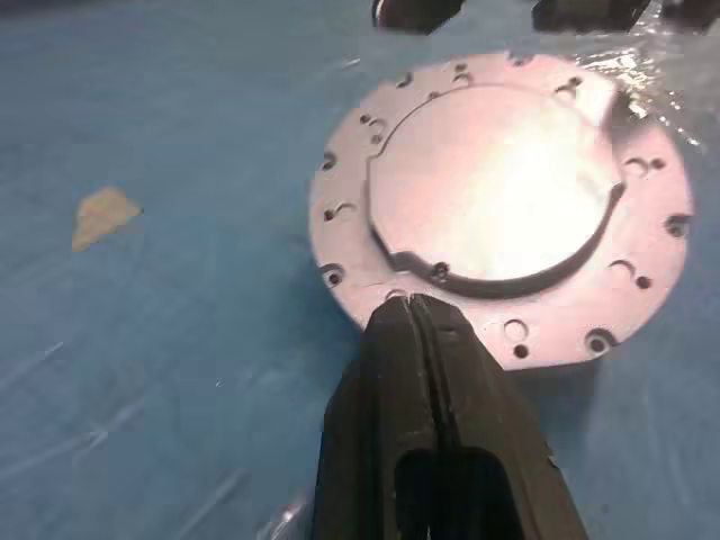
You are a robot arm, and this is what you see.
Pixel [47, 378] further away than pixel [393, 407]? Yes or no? yes
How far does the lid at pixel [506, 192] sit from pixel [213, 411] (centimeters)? 9.7 centimeters
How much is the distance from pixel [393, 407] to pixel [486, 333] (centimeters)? 4.9 centimeters
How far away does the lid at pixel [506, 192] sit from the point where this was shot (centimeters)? 11.1 centimeters
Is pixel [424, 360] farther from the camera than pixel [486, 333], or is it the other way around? pixel [486, 333]
